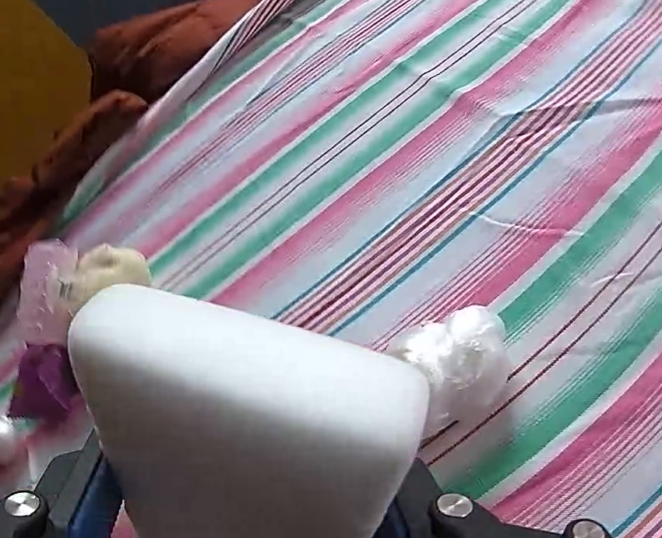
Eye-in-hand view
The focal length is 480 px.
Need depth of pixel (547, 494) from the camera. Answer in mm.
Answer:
152 mm.
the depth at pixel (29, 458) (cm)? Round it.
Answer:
26 cm.
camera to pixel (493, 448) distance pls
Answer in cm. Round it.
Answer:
17 cm.
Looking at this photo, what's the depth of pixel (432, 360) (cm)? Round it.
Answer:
17 cm.
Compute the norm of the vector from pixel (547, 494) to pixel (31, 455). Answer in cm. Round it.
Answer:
31 cm.
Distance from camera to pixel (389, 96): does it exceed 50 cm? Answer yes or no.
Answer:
No.
